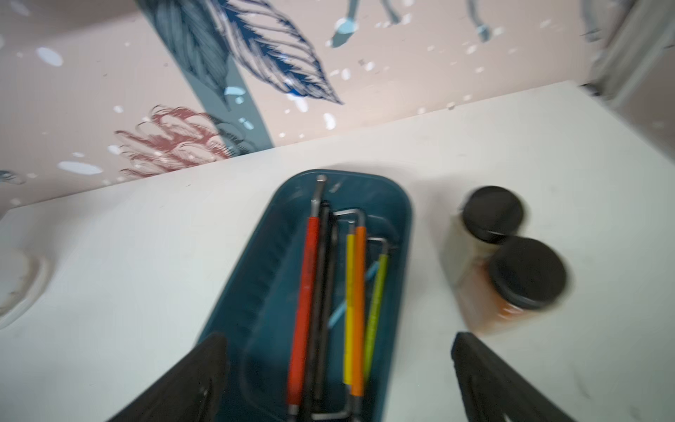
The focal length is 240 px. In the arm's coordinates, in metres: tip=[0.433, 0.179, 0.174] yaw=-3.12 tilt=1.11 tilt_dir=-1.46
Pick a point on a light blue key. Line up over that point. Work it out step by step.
Light blue key: at (338, 315)
Where the gripper would land: (366, 376)
Offset right in the image ≈ -0.027 m
Offset up in the image ≈ 0.052 m
Image right, in the arm's axes = (cos(yaw), sin(yaw)) = (cos(-3.12), sin(-3.12)) = (-1.000, -0.022)
Image up, in the arm's axes = (-sin(yaw), cos(yaw)) = (0.022, -1.000)
Move = offset right × image right + offset up × image up = -0.027 × (-1.000, -0.022) + 0.052 × (0.022, -1.000) = (0.028, -0.051) m
Target = tip + move = (0.433, 0.179) + (0.028, -0.051) = (0.461, 0.128) m
Distance to move = √(0.028² + (-0.051)²) = 0.058 m
Already lined up (within 0.02 m)? 0.058 ≥ 0.02, so no
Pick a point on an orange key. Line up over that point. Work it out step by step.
Orange key: at (359, 310)
Where the gripper would land: (366, 376)
Offset right in the image ≈ -0.003 m
Offset up in the image ≈ 0.052 m
Image right, in the arm's axes = (cos(yaw), sin(yaw)) = (cos(-3.12), sin(-3.12)) = (-1.000, -0.022)
Image up, in the arm's axes = (-sin(yaw), cos(yaw)) = (0.022, -1.000)
Move = offset right × image right + offset up × image up = -0.003 × (-1.000, -0.022) + 0.052 × (0.022, -1.000) = (0.004, -0.052) m
Target = tip + move = (0.433, 0.179) + (0.004, -0.052) = (0.437, 0.127) m
Distance to move = √(0.004² + (-0.052)²) = 0.052 m
Already lined up (within 0.02 m)? 0.052 ≥ 0.02, so no
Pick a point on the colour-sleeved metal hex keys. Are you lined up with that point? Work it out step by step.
Colour-sleeved metal hex keys: at (304, 292)
Where the gripper would land: (366, 376)
Offset right in the image ≈ -0.058 m
Offset up in the image ≈ 0.067 m
Image right, in the arm's axes = (cos(yaw), sin(yaw)) = (cos(-3.12), sin(-3.12)) = (-1.000, -0.022)
Image up, in the arm's axes = (-sin(yaw), cos(yaw)) = (0.022, -1.000)
Move = offset right × image right + offset up × image up = -0.058 × (-1.000, -0.022) + 0.067 × (0.022, -1.000) = (0.059, -0.066) m
Target = tip + move = (0.433, 0.179) + (0.059, -0.066) = (0.492, 0.113) m
Distance to move = √(0.059² + (-0.066)²) = 0.089 m
Lined up (within 0.02 m)? 0.089 ≥ 0.02, so no
